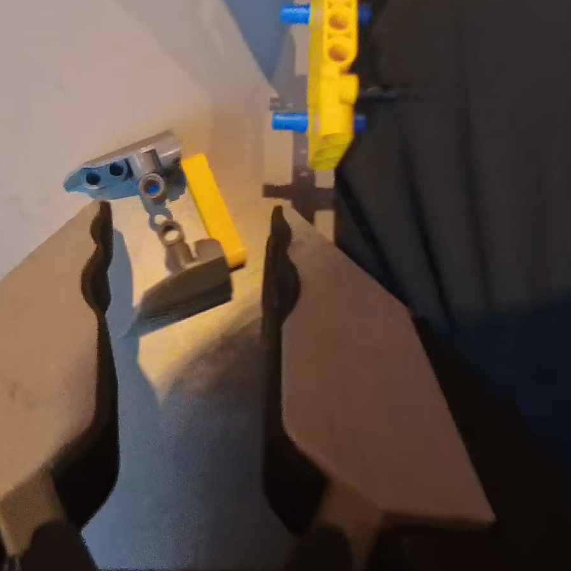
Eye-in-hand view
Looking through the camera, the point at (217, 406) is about 158 mm away.
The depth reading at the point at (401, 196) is 259 mm.
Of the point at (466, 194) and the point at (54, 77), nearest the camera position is the point at (54, 77).
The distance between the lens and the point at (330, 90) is 118 mm.
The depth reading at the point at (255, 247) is 169 mm.
